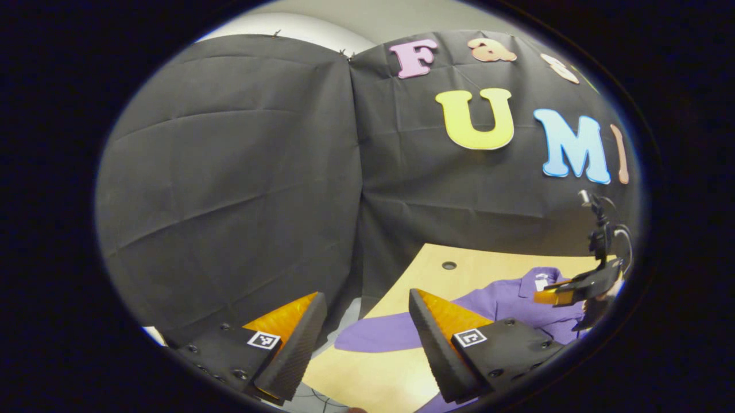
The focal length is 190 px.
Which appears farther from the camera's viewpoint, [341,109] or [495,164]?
[341,109]

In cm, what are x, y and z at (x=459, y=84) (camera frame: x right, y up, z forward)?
(47.6, 74.4, 64.4)

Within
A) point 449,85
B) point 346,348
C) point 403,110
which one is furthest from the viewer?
point 403,110

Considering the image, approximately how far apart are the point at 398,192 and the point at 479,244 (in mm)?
535

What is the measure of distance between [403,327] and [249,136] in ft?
3.080

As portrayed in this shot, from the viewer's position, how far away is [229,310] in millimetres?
510

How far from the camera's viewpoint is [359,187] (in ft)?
3.801

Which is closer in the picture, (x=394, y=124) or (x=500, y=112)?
(x=500, y=112)

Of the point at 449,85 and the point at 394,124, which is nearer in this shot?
the point at 449,85

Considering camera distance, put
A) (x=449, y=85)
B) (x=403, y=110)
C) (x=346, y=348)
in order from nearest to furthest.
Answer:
1. (x=346, y=348)
2. (x=449, y=85)
3. (x=403, y=110)

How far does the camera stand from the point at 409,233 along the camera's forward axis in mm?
995

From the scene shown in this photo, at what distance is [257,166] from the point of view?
25.41 inches

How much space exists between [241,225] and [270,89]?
731mm

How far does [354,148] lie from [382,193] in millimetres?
379

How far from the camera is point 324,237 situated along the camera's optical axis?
958mm

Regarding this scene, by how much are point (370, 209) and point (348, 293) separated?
2.288 feet

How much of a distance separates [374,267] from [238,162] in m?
1.091

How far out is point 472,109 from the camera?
2.131 feet

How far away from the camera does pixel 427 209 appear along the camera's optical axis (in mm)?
899

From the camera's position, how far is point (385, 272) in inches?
46.17

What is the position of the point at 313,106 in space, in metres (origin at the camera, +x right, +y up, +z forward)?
(-0.298, 0.645, 0.831)

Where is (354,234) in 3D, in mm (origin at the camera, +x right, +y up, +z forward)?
(-84, -172, 1140)

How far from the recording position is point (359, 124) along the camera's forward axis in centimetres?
110.4
